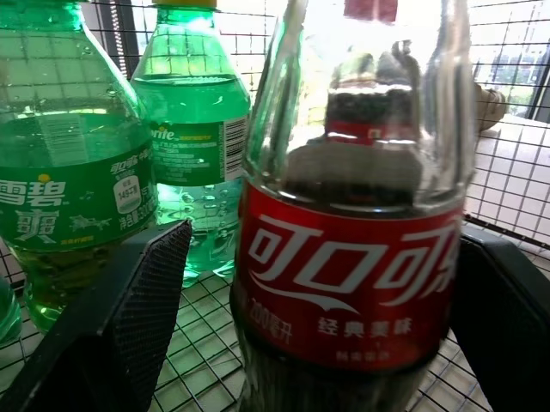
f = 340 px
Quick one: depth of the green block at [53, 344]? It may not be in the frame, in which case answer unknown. unknown
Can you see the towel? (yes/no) No.
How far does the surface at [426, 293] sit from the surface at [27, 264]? ~13.5 centimeters.
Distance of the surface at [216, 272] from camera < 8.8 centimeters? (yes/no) No.
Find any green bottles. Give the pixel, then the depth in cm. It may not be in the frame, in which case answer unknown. [76, 163], 10.9 centimeters
